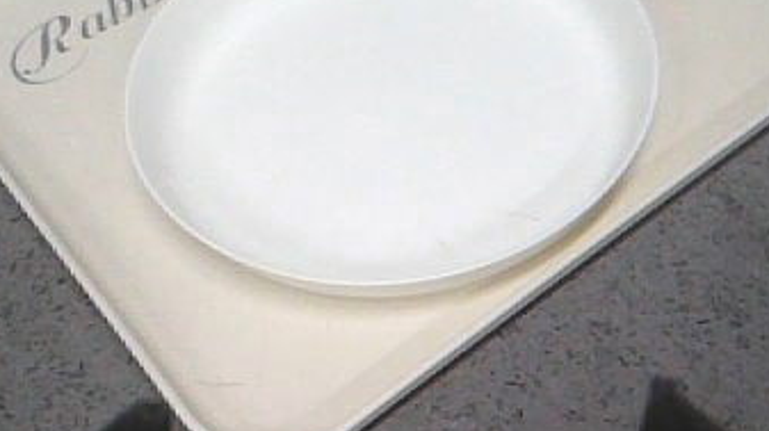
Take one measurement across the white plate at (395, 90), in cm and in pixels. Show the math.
Real size ~ 18.1 cm
Edges: (128, 96), (656, 96)
Size in pixels = 656 - 128 = 528 px
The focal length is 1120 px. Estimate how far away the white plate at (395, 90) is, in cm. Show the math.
Depth = focal length * real size / size in pixels = 1120 * 18.1 / 528 = 38.4 cm
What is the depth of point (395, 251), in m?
0.356
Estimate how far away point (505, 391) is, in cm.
33.0
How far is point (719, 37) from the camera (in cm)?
40.6
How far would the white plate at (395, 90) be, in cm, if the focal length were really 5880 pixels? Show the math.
Depth = focal length * real size / size in pixels = 5880 * 18.1 / 528 = 201.6 cm
